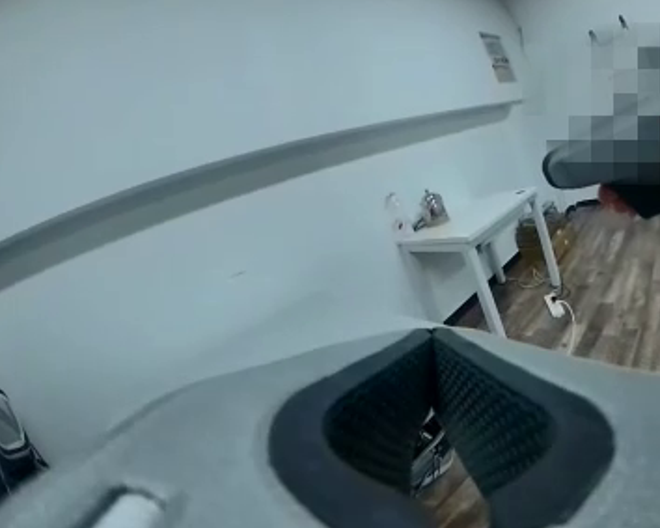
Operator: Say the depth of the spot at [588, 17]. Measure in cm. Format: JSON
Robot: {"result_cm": 125.0}
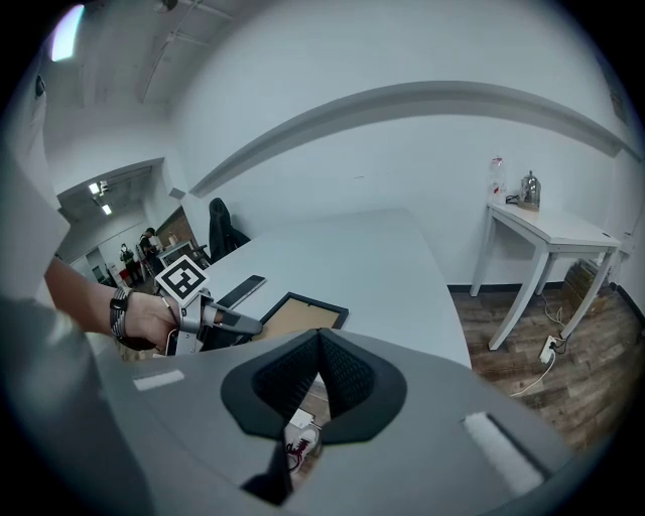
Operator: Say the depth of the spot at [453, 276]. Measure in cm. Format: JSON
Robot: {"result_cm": 102.2}
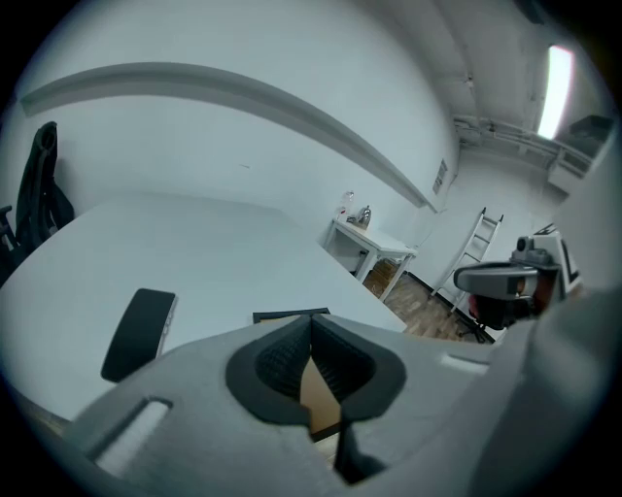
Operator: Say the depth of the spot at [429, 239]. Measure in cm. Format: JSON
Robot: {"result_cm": 252.9}
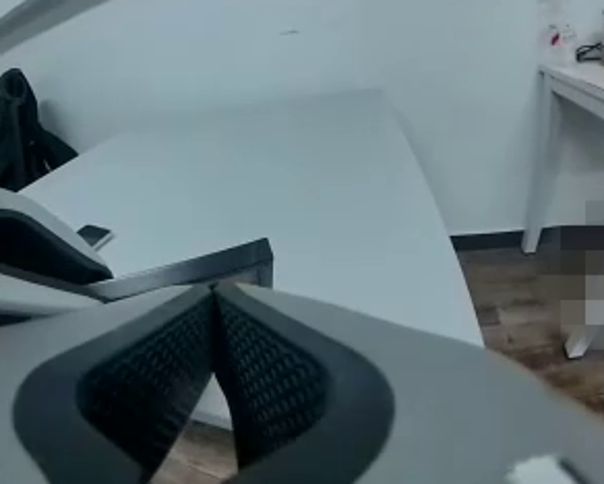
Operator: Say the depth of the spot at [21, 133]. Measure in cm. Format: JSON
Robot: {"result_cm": 112.0}
